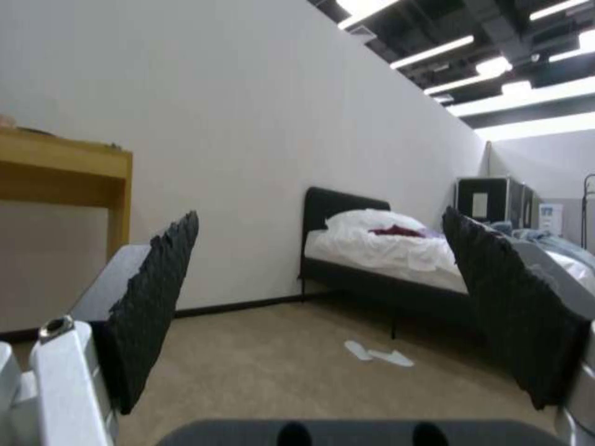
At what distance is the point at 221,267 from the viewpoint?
7.617ft

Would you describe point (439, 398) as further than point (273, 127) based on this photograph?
No

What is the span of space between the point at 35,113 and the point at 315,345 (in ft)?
5.979

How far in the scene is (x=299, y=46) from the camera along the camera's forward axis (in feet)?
8.867

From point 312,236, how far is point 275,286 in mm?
483

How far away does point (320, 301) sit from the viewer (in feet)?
9.408

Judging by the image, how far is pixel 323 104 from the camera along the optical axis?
2.937 metres

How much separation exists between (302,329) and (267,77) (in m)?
1.540

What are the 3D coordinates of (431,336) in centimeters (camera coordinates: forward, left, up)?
(221.3, -96.9, -62.2)

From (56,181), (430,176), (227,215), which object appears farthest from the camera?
(430,176)

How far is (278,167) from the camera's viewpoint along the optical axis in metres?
2.632

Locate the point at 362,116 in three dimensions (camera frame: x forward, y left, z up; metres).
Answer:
(3.334, -0.705, 0.883)

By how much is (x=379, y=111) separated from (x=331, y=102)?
811 millimetres

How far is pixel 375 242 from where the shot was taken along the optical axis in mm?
2259

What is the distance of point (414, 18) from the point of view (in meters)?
5.735

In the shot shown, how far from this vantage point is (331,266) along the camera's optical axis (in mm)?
2610

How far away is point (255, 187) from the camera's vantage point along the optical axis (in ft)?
8.164

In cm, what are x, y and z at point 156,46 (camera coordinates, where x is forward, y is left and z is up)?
(193.6, 91.5, 85.7)

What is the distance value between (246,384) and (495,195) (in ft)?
15.086

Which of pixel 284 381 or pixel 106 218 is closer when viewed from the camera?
pixel 284 381

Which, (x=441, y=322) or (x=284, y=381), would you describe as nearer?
(x=284, y=381)

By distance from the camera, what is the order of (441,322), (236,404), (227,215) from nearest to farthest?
(236,404), (441,322), (227,215)

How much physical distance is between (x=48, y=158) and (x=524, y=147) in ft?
21.556
